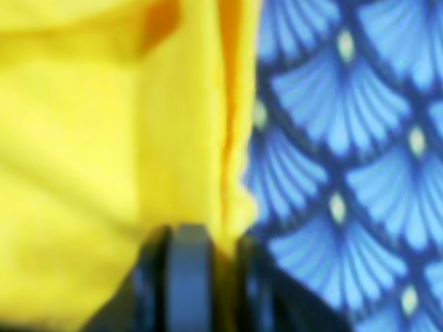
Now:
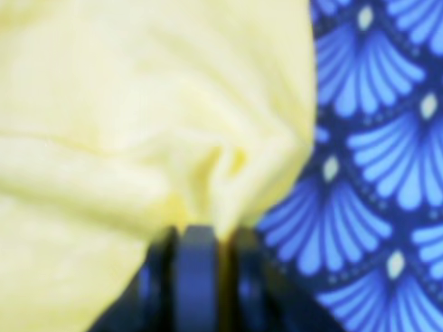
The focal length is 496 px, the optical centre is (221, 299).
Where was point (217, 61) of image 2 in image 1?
out of view
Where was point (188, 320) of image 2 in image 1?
moved
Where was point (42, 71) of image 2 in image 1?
out of view
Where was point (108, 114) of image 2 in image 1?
out of view
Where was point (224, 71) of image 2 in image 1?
out of view
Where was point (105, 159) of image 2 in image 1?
out of view
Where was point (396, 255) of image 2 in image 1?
moved
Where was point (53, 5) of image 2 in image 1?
out of view
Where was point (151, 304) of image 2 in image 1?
on the gripper
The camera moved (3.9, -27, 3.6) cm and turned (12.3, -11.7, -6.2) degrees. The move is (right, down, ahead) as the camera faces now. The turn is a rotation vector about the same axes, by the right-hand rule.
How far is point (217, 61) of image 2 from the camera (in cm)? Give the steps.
In image 1: out of view, so can't triangulate
Depth by eye ≈ 12.9 cm
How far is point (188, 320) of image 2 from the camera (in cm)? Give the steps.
In image 1: it moved, so can't triangulate
Depth by eye ≈ 9.2 cm
